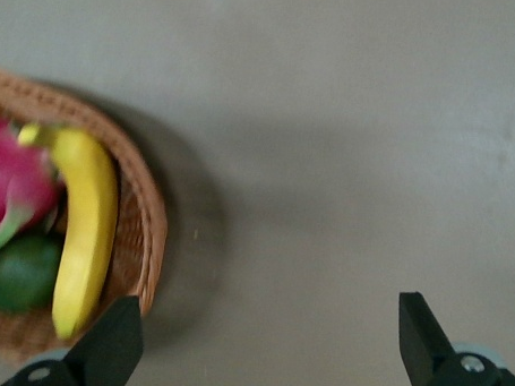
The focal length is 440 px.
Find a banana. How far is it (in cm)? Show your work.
Pixel: (86, 228)
Edges: (62, 127), (96, 309)
Span in pixels = sqrt((96 - 62)^2 + (309 - 127)^2) = 185 px
Physical span: about 16.9 cm
Distance = focal length * physical span / span in pixels = 440 * 16.9 / 185 = 40.2 cm
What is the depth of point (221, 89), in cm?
42.5
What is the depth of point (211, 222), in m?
0.427
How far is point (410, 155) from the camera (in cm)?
39.3
